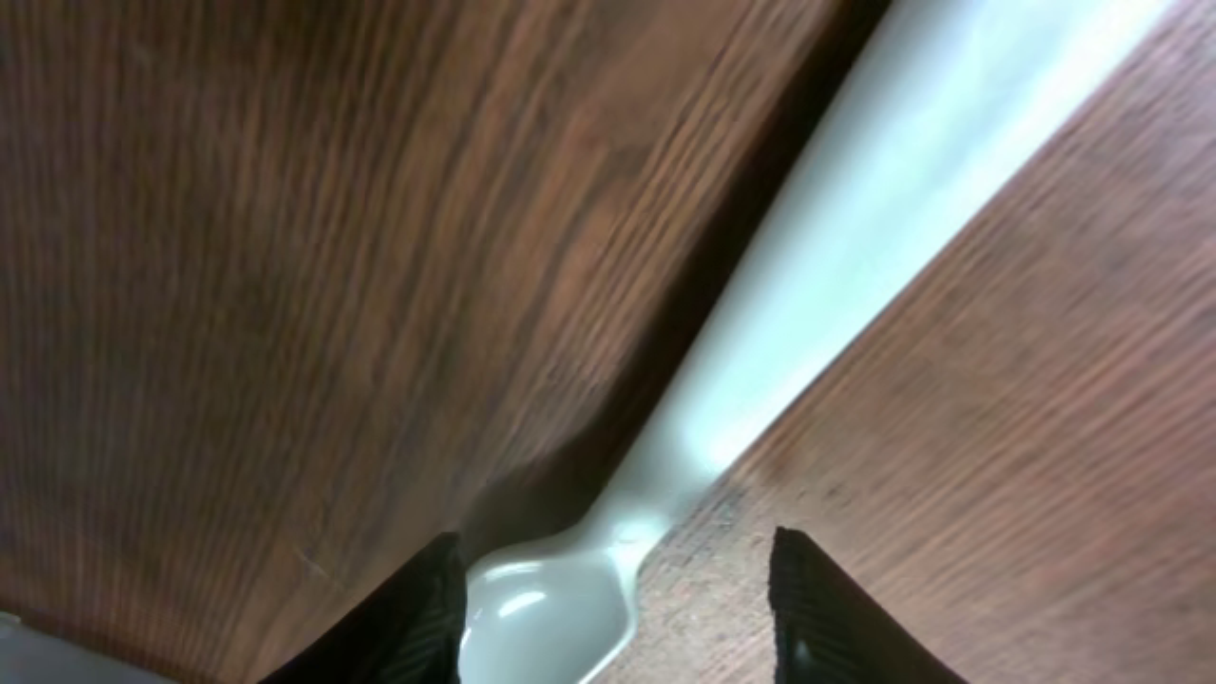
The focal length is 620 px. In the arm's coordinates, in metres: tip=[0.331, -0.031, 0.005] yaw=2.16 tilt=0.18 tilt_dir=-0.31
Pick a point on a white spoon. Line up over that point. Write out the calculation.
White spoon: pixel (977, 69)
Spot straight below the gripper: (610, 517)
Error right in the picture ≈ 0.036 m
Error up in the picture ≈ 0.071 m
Picture right, in the arm's axes = (cos(yaw), sin(yaw)) = (cos(2.16), sin(2.16)) = (-0.556, 0.831)
Picture up, in the arm's axes = (-sin(yaw), cos(yaw)) = (-0.831, -0.556)
Move = error right × picture right + error up × picture up = 0.036 × (-0.556, 0.831) + 0.071 × (-0.831, -0.556) = (-0.079, -0.010) m
Goal = tip + move = (0.331, -0.031) + (-0.079, -0.010) = (0.252, -0.041) m
Distance to move = √((-0.079)² + (-0.010)²) = 0.080 m
Already lined up (within 0.02 m)? 0.080 ≥ 0.02, so no
